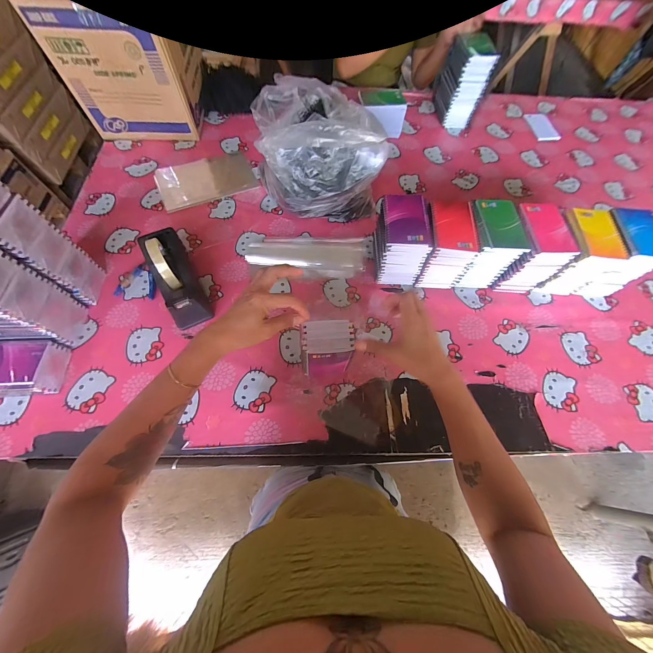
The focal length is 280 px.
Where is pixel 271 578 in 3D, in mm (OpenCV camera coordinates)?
(-41, 187, 206)

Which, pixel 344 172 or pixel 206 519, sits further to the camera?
pixel 206 519

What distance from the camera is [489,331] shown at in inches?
25.05

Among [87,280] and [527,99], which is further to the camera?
[527,99]

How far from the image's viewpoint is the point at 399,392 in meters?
0.573

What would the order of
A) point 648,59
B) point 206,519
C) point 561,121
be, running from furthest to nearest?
1. point 648,59
2. point 206,519
3. point 561,121

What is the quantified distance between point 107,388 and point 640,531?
207.0 centimetres

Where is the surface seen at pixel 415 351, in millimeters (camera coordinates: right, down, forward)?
(118, 33, 367)

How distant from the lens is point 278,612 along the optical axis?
18.5cm

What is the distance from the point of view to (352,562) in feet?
0.712

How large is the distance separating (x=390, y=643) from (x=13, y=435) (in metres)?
0.702

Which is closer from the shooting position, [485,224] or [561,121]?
[485,224]

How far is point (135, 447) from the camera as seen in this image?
1.027 ft

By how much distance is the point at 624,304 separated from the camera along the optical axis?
68.6cm

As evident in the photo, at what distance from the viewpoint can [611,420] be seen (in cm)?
57.2

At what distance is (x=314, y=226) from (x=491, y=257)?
431mm

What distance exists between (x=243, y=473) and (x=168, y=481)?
329 millimetres

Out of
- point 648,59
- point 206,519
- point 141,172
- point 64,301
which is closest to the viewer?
point 64,301

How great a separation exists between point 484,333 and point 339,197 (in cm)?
46.6

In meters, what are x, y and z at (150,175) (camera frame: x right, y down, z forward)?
(-0.511, -0.438, 0.806)

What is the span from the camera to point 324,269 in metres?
0.707

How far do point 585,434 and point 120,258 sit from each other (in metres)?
1.102

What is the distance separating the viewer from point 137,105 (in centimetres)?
79.1
